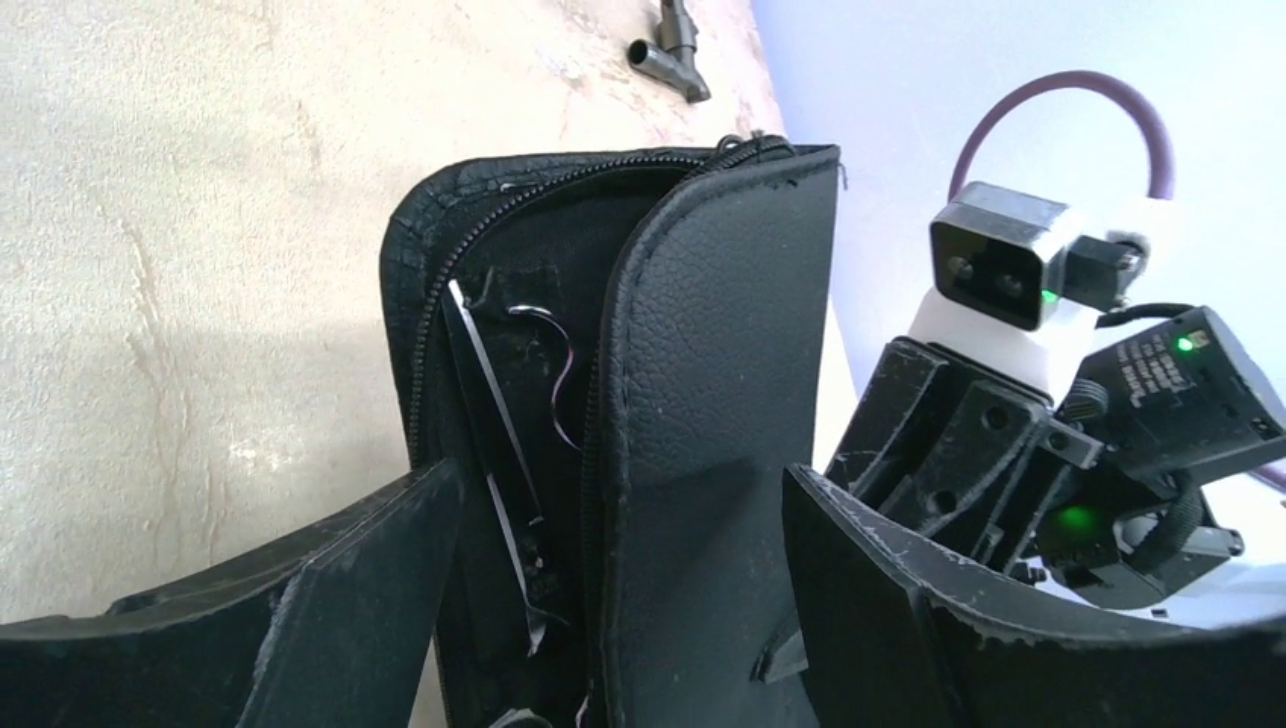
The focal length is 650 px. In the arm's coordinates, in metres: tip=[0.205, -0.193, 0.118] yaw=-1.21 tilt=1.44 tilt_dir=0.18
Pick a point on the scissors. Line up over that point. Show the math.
Scissors: pixel (511, 484)
Going straight down, the gripper lands at: (618, 476)
Gap right in the image ~ -0.016 m
Gap up in the image ~ -0.003 m
Image right, in the arm's axes = (cos(yaw), sin(yaw)) = (cos(-1.21), sin(-1.21)) = (0.353, -0.936)
Image up, in the arm's axes = (-sin(yaw), cos(yaw)) = (0.936, 0.353)
Move = gap right * image right + gap up * image up = -0.016 * (0.353, -0.936) + (-0.003) * (0.936, 0.353) = (-0.008, 0.014) m
Target = tip + move = (0.205, -0.193) + (-0.008, 0.014) = (0.197, -0.179) m
Distance to move = sqrt((-0.008)**2 + 0.014**2) = 0.016 m
Already lined up (within 0.02 m)? 0.016 < 0.02, so yes
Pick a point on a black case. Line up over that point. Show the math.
Black case: pixel (663, 243)
Going straight down, the gripper lands at: (618, 476)
Gap right in the image ~ -0.034 m (measured in the arm's xy plane; from this camera angle, the point appears right of the landing spot)
Gap up in the image ~ 0.027 m
Image right, in the arm's axes = (cos(yaw), sin(yaw)) = (cos(-1.21), sin(-1.21)) = (0.353, -0.936)
Image up, in the arm's axes = (-sin(yaw), cos(yaw)) = (0.936, 0.353)
Move = gap right * image right + gap up * image up = -0.034 * (0.353, -0.936) + 0.027 * (0.936, 0.353) = (0.013, 0.041) m
Target = tip + move = (0.205, -0.193) + (0.013, 0.041) = (0.218, -0.152) m
Distance to move = sqrt(0.013**2 + 0.041**2) = 0.043 m
Already lined up (within 0.02 m)? 0.043 >= 0.02, so no
